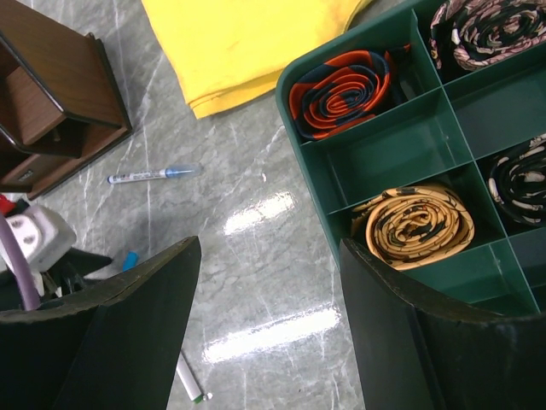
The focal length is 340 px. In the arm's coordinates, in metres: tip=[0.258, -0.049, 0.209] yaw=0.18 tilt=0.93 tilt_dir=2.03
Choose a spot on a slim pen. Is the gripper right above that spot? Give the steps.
Slim pen: at (149, 175)
Going straight down, the gripper lands at: (326, 228)
Offset right in the image ≈ -0.233 m
Offset up in the image ≈ 0.054 m
Image right, in the arm's axes = (cos(yaw), sin(yaw)) = (cos(0.18), sin(0.18)) = (0.984, 0.179)
Image up, in the arm's axes = (-sin(yaw), cos(yaw)) = (-0.179, 0.984)
Move = offset right × image right + offset up × image up = -0.233 × (0.984, 0.179) + 0.054 × (-0.179, 0.984) = (-0.239, 0.011) m
Goal = tip + move = (0.258, -0.049) + (-0.239, 0.011) = (0.019, -0.038) m
Distance to move = √((-0.239)² + 0.011²) = 0.239 m
Lined up (within 0.02 m)? 0.239 ≥ 0.02, so no
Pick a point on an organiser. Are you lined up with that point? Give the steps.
Organiser: at (51, 95)
Going straight down, the gripper lands at: (326, 228)
Offset right in the image ≈ -0.271 m
Offset up in the image ≈ 0.127 m
Image right, in the arm's axes = (cos(yaw), sin(yaw)) = (cos(0.18), sin(0.18)) = (0.984, 0.179)
Image up, in the arm's axes = (-sin(yaw), cos(yaw)) = (-0.179, 0.984)
Move = offset right × image right + offset up × image up = -0.271 × (0.984, 0.179) + 0.127 × (-0.179, 0.984) = (-0.289, 0.076) m
Goal = tip + move = (0.258, -0.049) + (-0.289, 0.076) = (-0.031, 0.027) m
Distance to move = √((-0.289)² + 0.076²) = 0.299 m
Lined up (within 0.02 m)? 0.299 ≥ 0.02, so no
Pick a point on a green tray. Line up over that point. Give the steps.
Green tray: at (384, 163)
Going straight down, the gripper lands at: (326, 228)
Offset right in the image ≈ 0.038 m
Offset up in the image ≈ 0.057 m
Image right, in the arm's axes = (cos(yaw), sin(yaw)) = (cos(0.18), sin(0.18)) = (0.984, 0.179)
Image up, in the arm's axes = (-sin(yaw), cos(yaw)) = (-0.179, 0.984)
Move = offset right × image right + offset up × image up = 0.038 × (0.984, 0.179) + 0.057 × (-0.179, 0.984) = (0.027, 0.063) m
Goal = tip + move = (0.258, -0.049) + (0.027, 0.063) = (0.285, 0.014) m
Distance to move = √(0.027² + 0.063²) = 0.069 m
Lined up already (within 0.02 m)? 0.069 ≥ 0.02, so no
